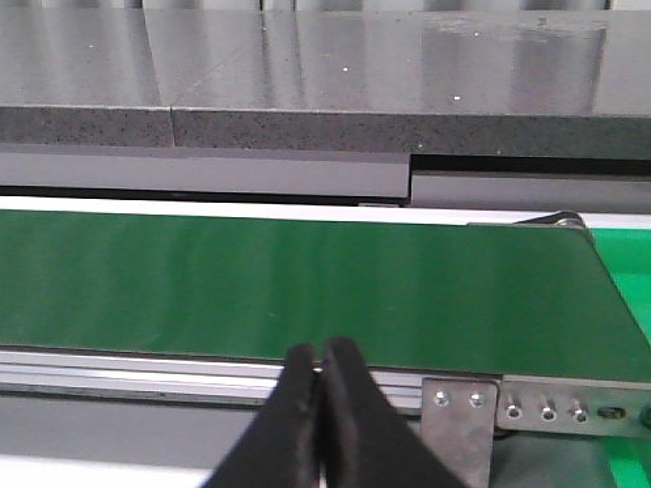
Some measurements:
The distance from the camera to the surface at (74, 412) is 0.38 metres.
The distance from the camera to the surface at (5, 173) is 0.64 metres.
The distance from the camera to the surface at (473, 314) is 0.34 metres.
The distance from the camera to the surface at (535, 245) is 0.40 metres.
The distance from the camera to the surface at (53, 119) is 0.60 metres.
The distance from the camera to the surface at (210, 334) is 0.32 metres.
